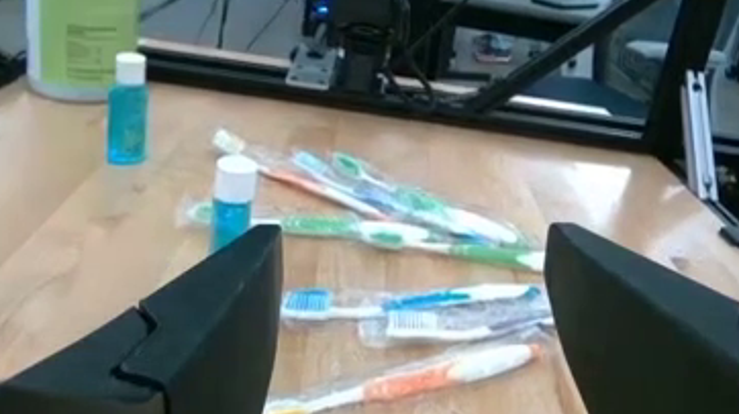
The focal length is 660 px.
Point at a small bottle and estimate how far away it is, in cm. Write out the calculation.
Position in the image: (129, 102)
Edges: (128, 54), (128, 164)
Size in the image = 164 - 54 = 110 px
Real size: about 9.2 cm
Depth = focal length * real size / size in the image = 660 * 9.2 / 110 = 55.2 cm
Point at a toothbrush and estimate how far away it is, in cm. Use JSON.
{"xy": [488, 361], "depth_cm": 37.0}
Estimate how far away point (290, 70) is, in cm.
79.6
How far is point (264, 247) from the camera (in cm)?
9.4
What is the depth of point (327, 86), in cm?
76.5
